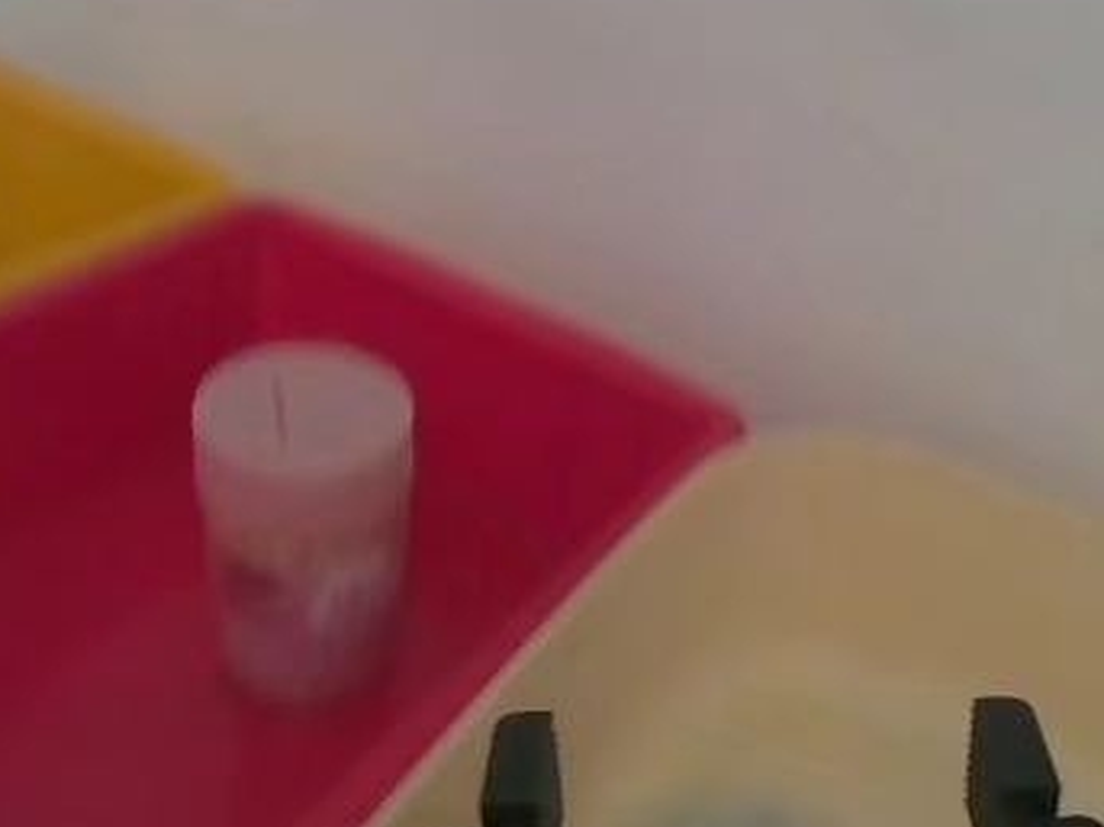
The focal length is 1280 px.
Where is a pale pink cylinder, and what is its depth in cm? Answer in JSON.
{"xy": [300, 426], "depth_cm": 29.2}
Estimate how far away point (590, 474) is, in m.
0.374
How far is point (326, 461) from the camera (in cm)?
28.3
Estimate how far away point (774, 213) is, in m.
0.409
